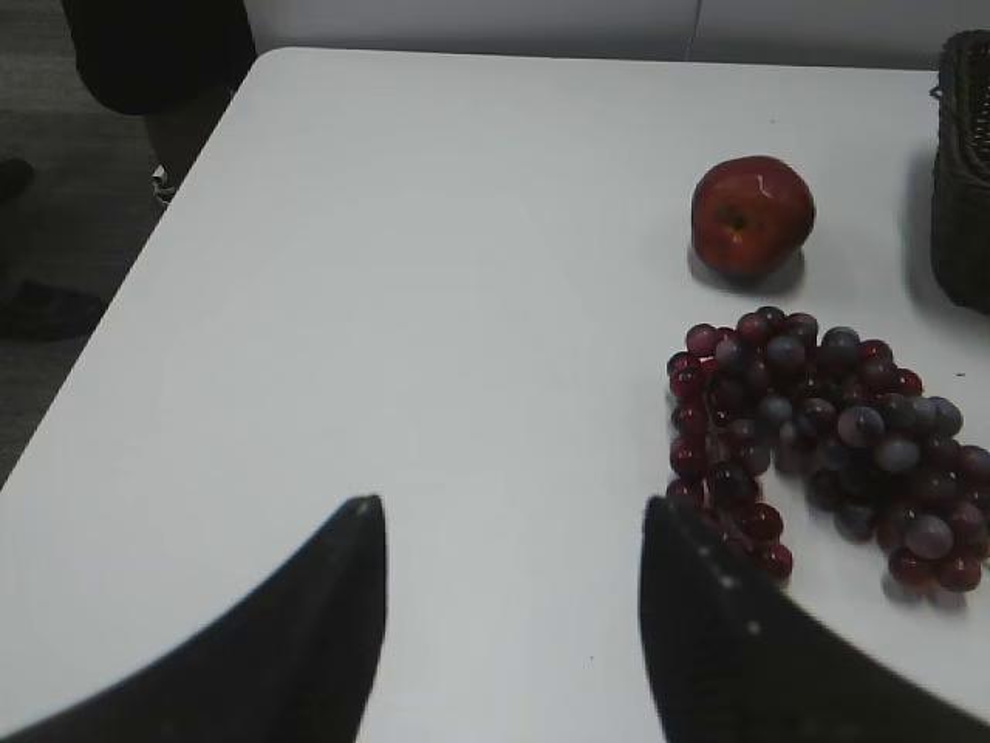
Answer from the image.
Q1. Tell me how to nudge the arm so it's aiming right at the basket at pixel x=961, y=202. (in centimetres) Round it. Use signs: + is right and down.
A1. [+25, +0]

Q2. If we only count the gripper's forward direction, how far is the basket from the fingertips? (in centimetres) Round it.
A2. 32

